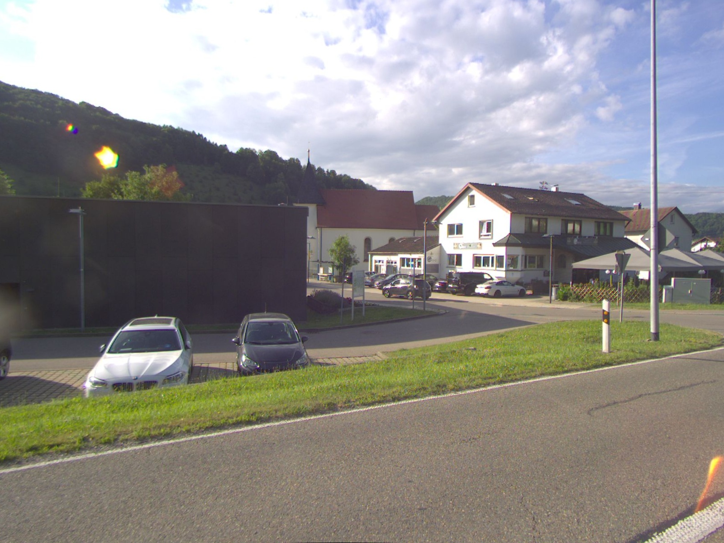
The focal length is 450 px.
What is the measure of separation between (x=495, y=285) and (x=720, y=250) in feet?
68.4

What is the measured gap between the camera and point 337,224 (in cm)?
7077

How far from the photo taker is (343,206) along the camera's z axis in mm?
73119

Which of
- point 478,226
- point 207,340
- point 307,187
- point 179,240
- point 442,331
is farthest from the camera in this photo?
point 307,187

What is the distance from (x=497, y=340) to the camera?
1433 cm

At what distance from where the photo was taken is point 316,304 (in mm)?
26934

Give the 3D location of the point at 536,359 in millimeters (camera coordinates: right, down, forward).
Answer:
(3050, 1476, 7894)

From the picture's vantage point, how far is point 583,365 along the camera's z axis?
7.85m

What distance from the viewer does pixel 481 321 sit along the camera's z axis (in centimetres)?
1997

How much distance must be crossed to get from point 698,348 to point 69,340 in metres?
19.0

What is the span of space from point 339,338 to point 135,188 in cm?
5032

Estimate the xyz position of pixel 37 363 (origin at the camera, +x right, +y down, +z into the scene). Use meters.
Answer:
(-9.06, 2.47, 12.10)

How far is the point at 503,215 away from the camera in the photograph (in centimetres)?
4057

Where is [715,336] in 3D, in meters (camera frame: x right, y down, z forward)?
(9.38, 1.66, 12.18)

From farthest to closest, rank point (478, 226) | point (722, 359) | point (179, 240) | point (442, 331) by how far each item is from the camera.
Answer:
1. point (478, 226)
2. point (179, 240)
3. point (442, 331)
4. point (722, 359)

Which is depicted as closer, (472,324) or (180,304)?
(472,324)

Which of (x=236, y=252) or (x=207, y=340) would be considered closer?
(x=207, y=340)

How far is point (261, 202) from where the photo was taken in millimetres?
21951

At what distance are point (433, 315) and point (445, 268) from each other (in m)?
26.4

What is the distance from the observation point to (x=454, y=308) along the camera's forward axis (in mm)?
24739

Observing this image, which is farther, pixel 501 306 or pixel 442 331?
pixel 501 306

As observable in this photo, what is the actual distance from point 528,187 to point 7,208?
44575 millimetres

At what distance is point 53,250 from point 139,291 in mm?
3957
